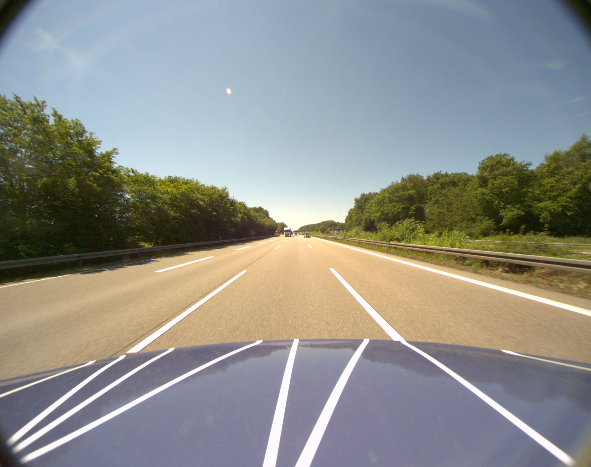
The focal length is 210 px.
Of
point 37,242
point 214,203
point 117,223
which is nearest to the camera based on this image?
point 37,242

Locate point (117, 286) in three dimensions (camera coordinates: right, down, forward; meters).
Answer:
(-6.15, 1.73, 7.14)

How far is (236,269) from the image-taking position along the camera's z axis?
990 centimetres

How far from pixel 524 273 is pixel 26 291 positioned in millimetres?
16752

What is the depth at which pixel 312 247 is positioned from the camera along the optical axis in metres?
21.1

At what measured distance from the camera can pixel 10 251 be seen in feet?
30.7

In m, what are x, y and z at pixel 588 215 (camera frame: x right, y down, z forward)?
(50.95, -3.56, 36.23)

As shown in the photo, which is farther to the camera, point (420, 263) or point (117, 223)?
point (117, 223)

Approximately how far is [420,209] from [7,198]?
224ft

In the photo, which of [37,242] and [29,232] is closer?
[29,232]

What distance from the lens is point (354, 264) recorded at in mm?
10233

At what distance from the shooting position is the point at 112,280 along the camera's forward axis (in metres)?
8.18

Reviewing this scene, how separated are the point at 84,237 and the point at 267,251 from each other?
1222cm

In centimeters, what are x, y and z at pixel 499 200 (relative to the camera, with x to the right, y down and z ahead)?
(3689, -646, 3780)

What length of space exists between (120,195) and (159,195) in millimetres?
3063

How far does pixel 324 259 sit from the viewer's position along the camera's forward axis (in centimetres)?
1225

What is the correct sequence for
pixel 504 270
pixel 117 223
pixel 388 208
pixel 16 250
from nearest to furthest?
pixel 504 270, pixel 16 250, pixel 117 223, pixel 388 208

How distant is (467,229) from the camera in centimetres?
3819

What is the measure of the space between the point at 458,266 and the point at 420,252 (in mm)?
2428

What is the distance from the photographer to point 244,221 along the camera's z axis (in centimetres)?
4871

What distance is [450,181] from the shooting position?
50927mm

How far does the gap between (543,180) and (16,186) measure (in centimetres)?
6291
